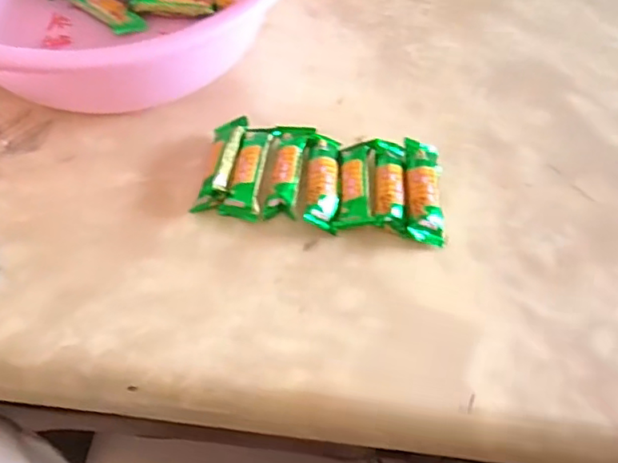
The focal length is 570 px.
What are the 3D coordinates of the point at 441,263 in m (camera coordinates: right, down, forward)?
(0.099, 0.024, 0.422)

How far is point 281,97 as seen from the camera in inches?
19.94

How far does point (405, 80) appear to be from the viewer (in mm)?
532

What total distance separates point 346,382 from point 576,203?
9.63 inches

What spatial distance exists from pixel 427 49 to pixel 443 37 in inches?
1.16

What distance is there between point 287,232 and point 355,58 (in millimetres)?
212

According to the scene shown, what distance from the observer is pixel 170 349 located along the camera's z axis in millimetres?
377

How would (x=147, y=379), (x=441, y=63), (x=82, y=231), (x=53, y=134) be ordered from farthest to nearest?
(x=441, y=63) → (x=53, y=134) → (x=82, y=231) → (x=147, y=379)

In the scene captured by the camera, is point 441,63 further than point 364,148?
Yes

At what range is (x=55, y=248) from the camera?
0.420 m

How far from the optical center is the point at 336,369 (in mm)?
380

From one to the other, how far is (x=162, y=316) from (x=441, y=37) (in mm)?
396

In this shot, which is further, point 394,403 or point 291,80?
point 291,80

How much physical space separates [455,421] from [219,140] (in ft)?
0.904

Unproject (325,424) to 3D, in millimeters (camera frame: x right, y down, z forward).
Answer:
(11, 127, 373)

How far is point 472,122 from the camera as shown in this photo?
0.505 m

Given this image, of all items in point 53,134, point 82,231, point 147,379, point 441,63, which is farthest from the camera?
point 441,63

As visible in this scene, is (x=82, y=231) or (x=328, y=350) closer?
(x=328, y=350)

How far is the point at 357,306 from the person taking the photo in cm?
40.3

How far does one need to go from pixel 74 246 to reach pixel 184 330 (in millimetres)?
112

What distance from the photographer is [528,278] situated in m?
0.420

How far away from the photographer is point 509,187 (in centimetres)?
46.4

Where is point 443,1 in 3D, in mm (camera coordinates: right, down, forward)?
(144, -247, 609)
